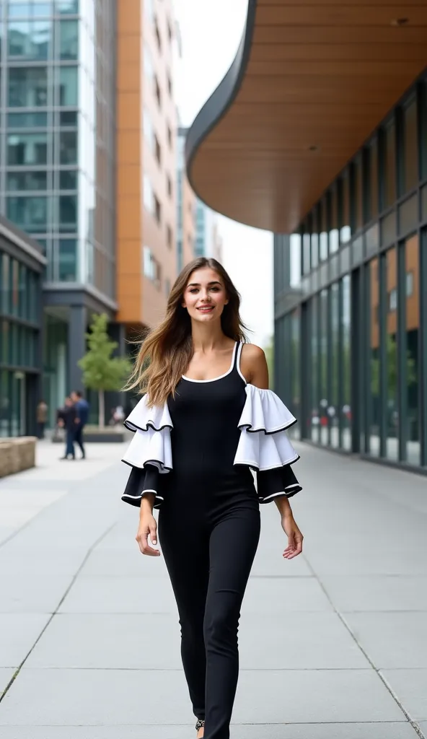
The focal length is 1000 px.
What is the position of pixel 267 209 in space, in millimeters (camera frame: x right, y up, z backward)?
(1534, 4501, -28047)

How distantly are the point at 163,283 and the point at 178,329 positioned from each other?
54.4 meters

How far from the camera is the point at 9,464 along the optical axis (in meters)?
18.3

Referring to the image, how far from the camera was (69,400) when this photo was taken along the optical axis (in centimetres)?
2538

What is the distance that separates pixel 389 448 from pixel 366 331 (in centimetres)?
318

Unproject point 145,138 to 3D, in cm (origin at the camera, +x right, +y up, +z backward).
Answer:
(-334, 1131, -4872)

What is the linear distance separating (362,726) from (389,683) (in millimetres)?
637

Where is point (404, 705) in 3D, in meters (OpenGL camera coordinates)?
(0.84, -1.47, -4.37)

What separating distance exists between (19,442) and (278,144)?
797cm

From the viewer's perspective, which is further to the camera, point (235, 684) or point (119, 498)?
point (119, 498)

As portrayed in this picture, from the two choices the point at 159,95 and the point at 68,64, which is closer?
the point at 68,64

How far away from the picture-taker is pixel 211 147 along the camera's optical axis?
20.3m

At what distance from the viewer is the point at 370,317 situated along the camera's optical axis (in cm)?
2052

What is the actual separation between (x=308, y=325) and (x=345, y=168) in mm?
7366

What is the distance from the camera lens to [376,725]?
4105 mm

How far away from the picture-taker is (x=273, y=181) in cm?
2405

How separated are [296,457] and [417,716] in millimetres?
1301

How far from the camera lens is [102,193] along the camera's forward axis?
4331 cm

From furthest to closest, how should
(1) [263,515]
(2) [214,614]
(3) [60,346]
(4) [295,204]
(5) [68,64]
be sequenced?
1. (3) [60,346]
2. (5) [68,64]
3. (4) [295,204]
4. (1) [263,515]
5. (2) [214,614]

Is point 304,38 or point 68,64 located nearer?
point 304,38

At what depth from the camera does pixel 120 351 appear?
4769 centimetres

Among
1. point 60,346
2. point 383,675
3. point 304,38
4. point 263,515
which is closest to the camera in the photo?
point 383,675

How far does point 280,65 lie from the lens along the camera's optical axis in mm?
15367
